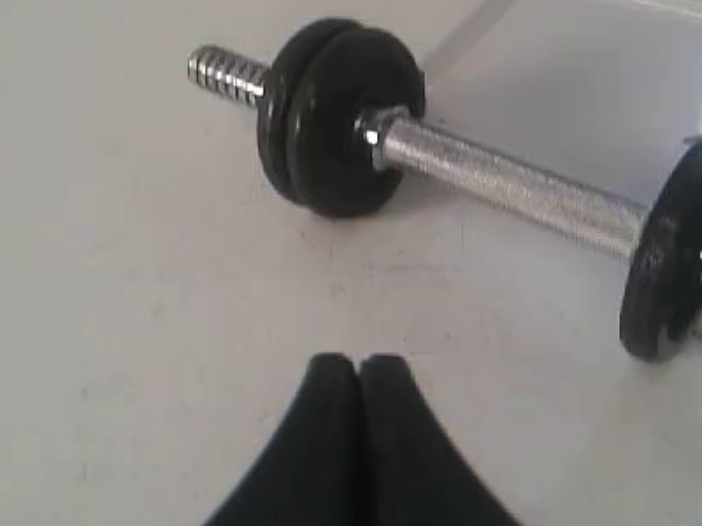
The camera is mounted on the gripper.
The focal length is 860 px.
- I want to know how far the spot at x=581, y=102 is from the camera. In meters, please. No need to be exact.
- 0.48 m
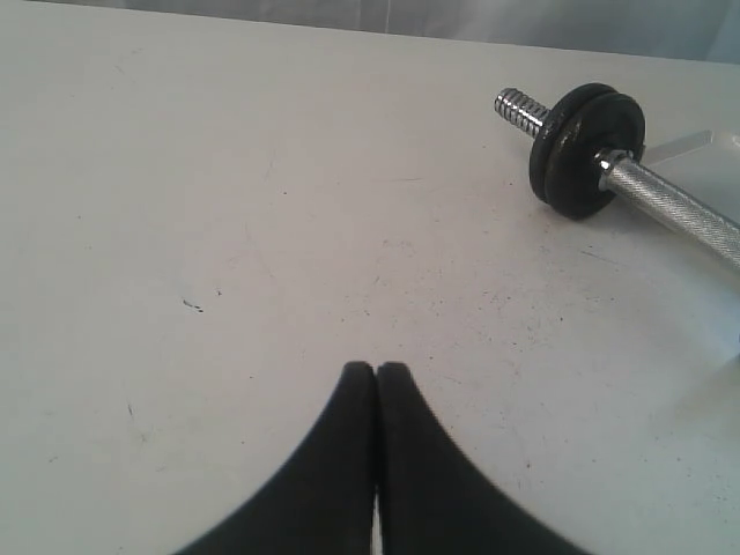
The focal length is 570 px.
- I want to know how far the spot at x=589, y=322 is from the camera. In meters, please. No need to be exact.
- 0.35 m
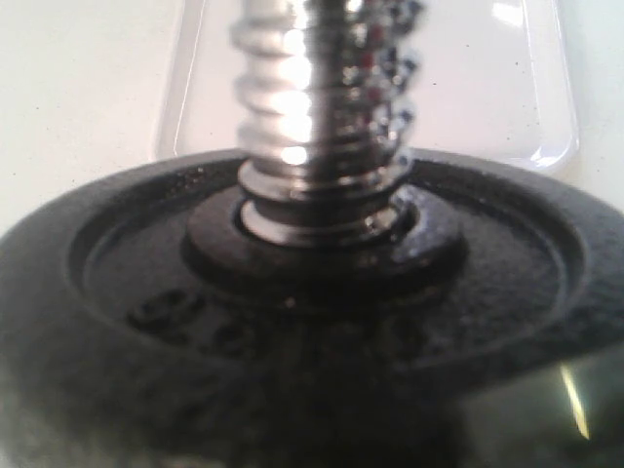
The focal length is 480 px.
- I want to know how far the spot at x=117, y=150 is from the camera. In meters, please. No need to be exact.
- 0.36 m
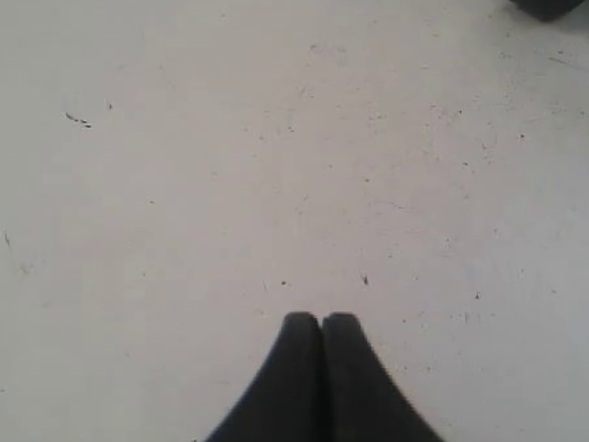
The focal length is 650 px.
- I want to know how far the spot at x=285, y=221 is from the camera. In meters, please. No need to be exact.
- 0.27 m
